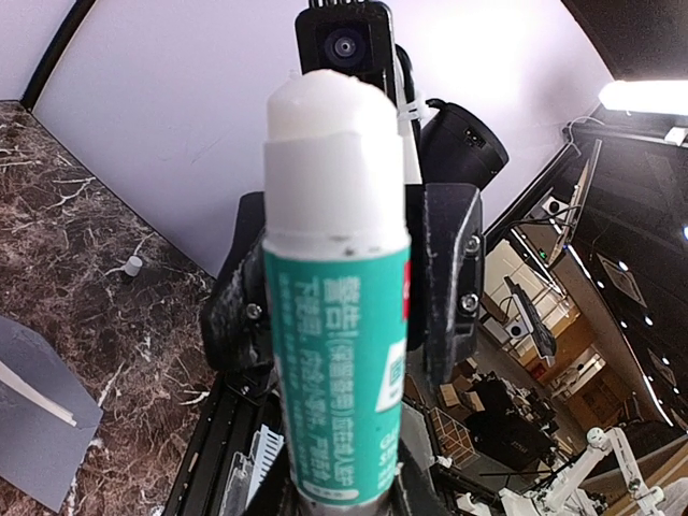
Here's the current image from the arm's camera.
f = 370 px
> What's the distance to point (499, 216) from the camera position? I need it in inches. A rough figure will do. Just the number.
28
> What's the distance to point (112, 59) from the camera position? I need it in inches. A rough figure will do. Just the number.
24
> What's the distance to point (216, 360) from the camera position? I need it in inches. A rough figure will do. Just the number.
3
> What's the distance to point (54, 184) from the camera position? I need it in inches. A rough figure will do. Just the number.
20
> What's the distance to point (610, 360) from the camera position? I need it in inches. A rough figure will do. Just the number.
174
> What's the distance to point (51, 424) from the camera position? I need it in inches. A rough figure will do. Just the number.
10
